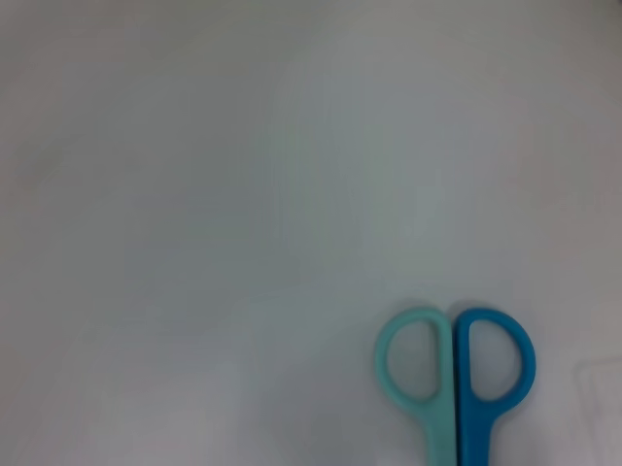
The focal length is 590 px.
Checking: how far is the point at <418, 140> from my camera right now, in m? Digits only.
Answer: 0.217
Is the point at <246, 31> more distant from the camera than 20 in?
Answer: no
